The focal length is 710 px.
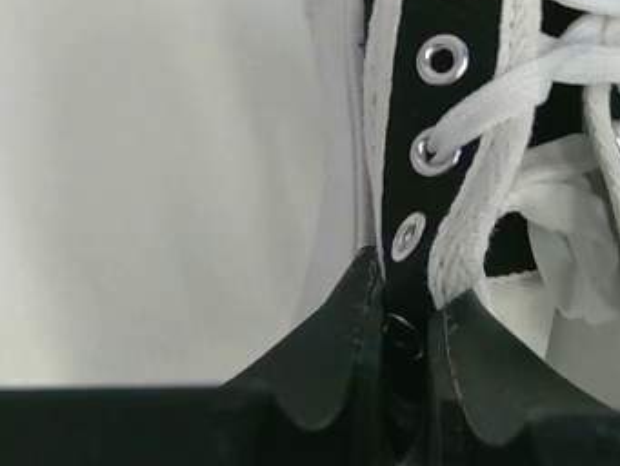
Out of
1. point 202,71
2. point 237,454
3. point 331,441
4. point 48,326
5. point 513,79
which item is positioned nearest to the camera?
point 237,454

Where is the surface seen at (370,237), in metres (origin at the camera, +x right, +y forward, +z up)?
(0.012, 0.134, -0.001)

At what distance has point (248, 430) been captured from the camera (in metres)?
0.04

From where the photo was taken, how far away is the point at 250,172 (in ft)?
0.97

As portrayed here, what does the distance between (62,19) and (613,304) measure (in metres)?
0.24

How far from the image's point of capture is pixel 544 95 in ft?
0.39

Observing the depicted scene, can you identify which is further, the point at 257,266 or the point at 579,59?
the point at 257,266

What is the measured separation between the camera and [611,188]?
4.94 inches

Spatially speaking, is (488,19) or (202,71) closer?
(488,19)

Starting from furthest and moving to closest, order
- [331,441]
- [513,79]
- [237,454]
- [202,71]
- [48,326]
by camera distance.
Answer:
[202,71], [48,326], [513,79], [331,441], [237,454]

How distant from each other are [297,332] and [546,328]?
0.06 meters

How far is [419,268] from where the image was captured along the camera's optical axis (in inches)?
4.69

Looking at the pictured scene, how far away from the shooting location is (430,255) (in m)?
0.12

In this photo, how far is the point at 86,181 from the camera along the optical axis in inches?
11.10

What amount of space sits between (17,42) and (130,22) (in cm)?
4.3

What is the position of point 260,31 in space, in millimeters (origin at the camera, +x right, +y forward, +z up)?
(-21, 309, 88)

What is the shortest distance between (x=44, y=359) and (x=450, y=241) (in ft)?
0.64

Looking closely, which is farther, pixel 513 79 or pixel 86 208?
pixel 86 208

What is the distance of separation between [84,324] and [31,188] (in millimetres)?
54

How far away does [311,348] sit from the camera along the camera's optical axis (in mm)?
94

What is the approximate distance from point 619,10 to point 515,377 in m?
0.08

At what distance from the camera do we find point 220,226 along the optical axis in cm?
29.1

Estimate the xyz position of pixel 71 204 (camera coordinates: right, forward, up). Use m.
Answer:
(-0.088, 0.279, 0.011)
